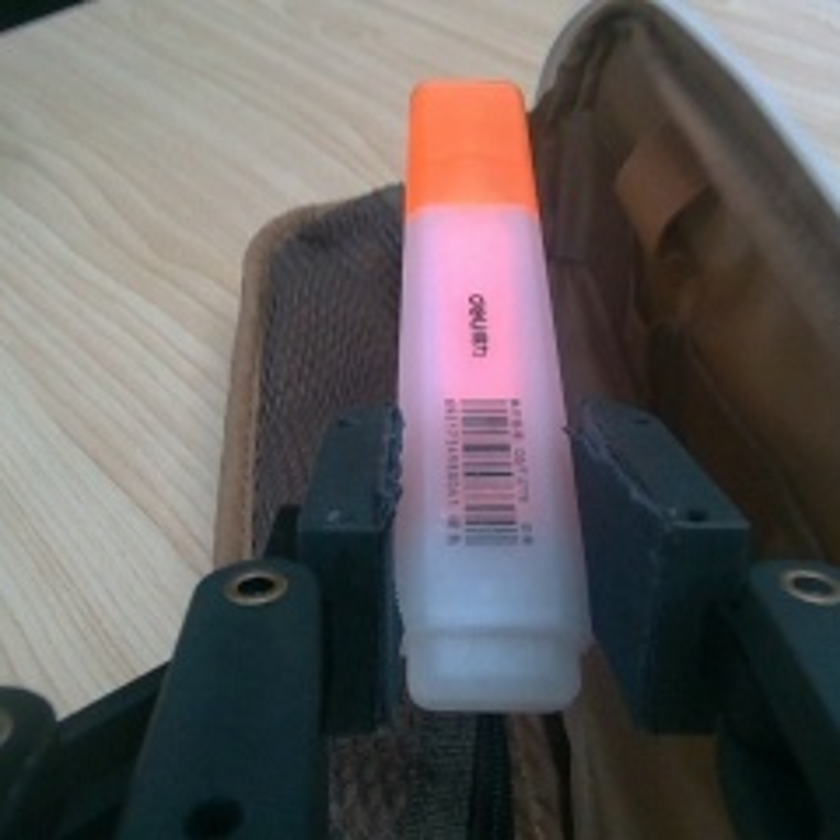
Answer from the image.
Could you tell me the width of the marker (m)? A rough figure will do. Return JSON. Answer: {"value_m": 0.02}
